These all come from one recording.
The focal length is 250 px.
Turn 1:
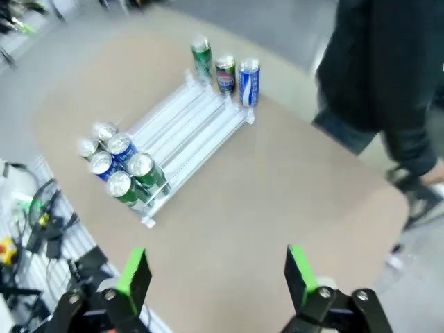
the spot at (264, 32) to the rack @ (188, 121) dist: 194.2 centimetres
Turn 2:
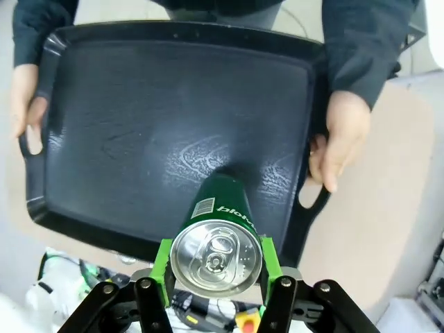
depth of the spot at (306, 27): 122.0 centimetres
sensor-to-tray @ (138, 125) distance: 30.0 centimetres
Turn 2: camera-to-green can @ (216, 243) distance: 11.6 centimetres
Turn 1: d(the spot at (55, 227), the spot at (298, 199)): 77.1 centimetres
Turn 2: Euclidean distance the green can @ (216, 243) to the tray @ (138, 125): 22.9 centimetres
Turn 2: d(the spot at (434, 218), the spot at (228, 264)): 210.0 centimetres
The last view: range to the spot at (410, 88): 127.7 centimetres
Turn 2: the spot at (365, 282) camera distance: 56.1 centimetres
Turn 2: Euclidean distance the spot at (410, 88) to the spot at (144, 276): 183.3 centimetres
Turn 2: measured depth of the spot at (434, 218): 141.8 centimetres
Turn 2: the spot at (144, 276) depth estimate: 10.5 centimetres
